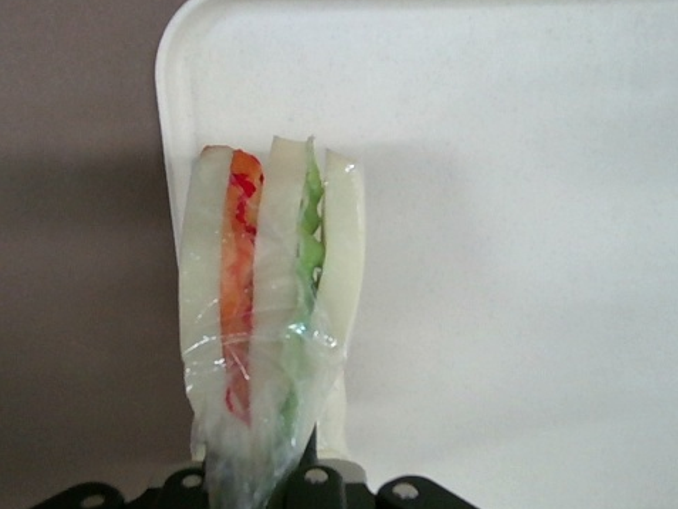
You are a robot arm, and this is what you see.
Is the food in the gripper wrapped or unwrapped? Wrapped in clear plastic
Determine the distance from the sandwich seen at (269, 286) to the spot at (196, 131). 10.4 cm
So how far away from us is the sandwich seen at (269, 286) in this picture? 13.8 cm
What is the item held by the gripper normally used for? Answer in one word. Eating
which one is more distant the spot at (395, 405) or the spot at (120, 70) the spot at (395, 405)
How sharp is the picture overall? Slightly soft and grainy
